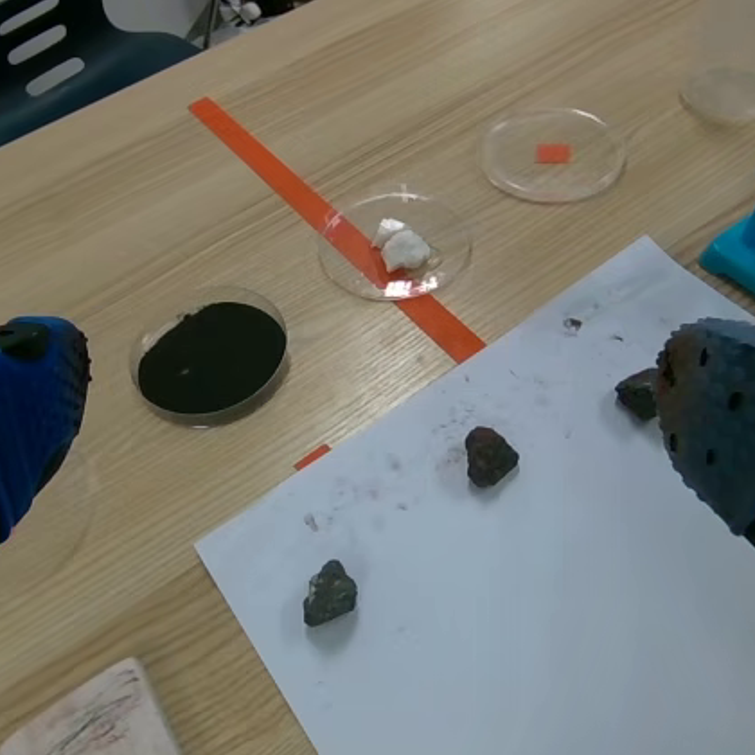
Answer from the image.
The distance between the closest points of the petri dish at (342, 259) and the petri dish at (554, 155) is 4 cm.
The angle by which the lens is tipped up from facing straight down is 35°.
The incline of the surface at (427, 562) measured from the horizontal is 1°.
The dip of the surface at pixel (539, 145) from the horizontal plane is 1°.
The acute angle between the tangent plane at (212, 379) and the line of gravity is 87°.
